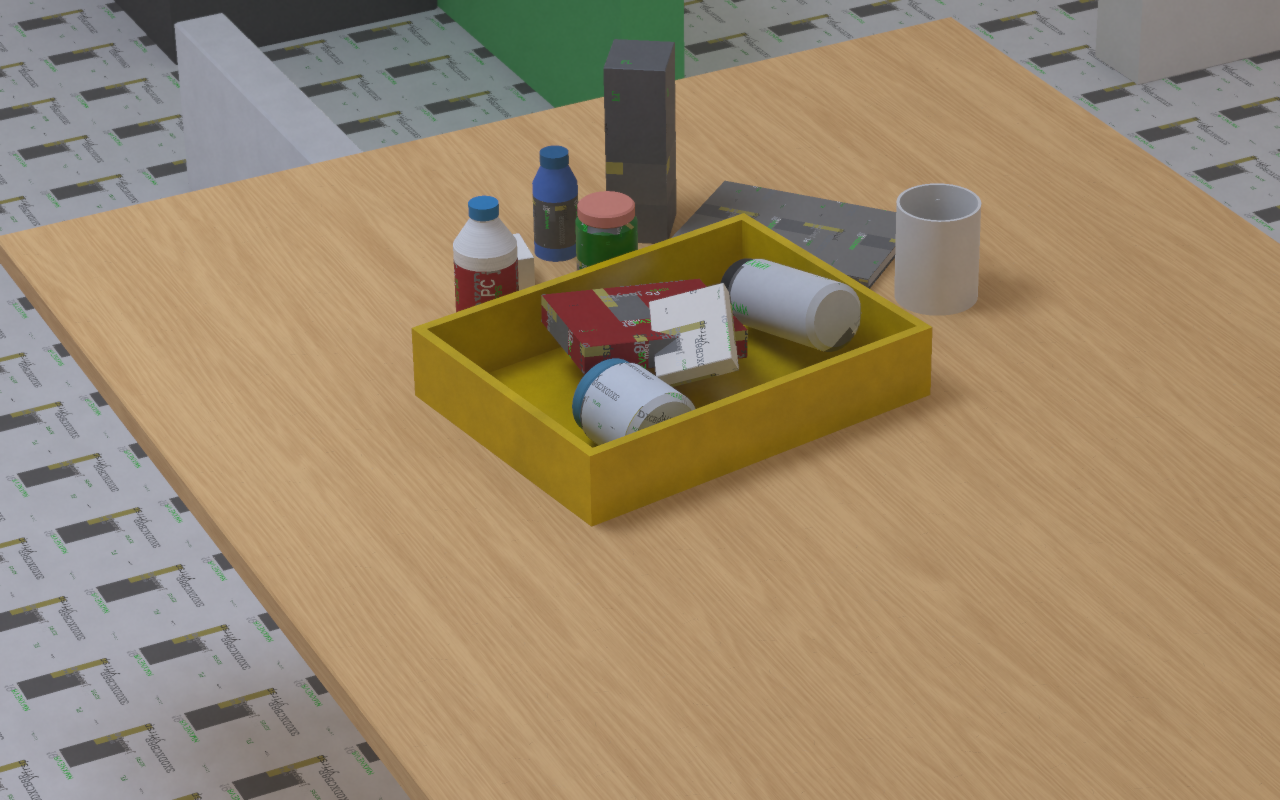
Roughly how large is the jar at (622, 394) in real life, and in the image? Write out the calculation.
True span ≈ 9.2 cm
Edge pixels: (573, 413), (661, 380)
Apparent span = √((661 − 573)² + (413 − 380)²) = 94 px
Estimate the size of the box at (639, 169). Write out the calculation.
True span ≈ 21.2 cm
Edge pixels: (638, 40), (641, 242)
Apparent span = √((641 − 638)² + (242 − 40)²) = 202 px
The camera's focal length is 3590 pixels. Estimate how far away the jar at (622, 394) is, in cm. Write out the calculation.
Distance from the camera = focal length × true span / apparent span = 3590 × 9.2 / 94 = 351.4 cm
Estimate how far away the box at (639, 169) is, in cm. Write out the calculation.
Distance from the camera = focal length × true span / apparent span = 3590 × 21.2 / 202 = 376.8 cm
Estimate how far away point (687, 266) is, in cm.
362.2
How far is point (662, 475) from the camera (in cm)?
330.7
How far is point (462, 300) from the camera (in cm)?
355.1
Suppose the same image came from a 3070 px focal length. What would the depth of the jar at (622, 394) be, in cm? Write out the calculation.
Distance from the camera = focal length × true span / apparent span = 3070 × 9.2 / 94 = 300.5 cm
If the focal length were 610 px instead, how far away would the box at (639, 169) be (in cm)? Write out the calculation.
Distance from the camera = focal length × true span / apparent span = 610 × 21.2 / 202 = 64.0 cm
